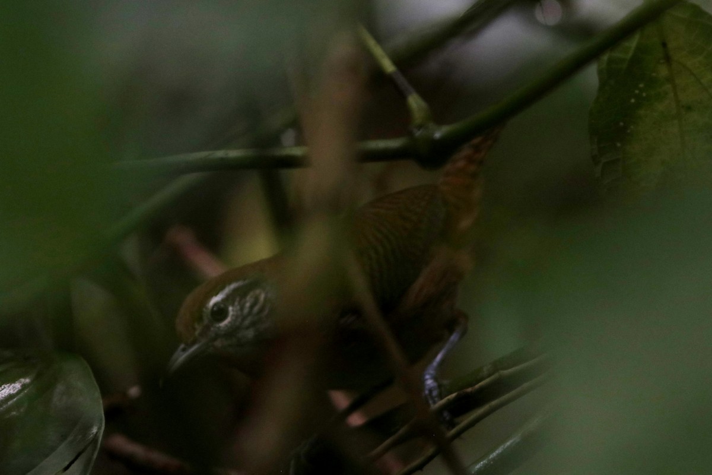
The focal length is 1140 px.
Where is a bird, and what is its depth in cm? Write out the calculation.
Position in the image: (393, 269)
Edge pixels: (171, 371), (473, 229)
Size in the image = sqrt((473 - 171)**2 + (371 - 229)**2) = 334 px
Physical size ~ 10.5 cm
Distance from the camera = focal length * physical size / size in the image = 1140 * 10.5 / 334 = 35.8 cm
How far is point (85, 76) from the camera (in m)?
0.18
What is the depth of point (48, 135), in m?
0.18
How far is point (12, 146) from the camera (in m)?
0.18
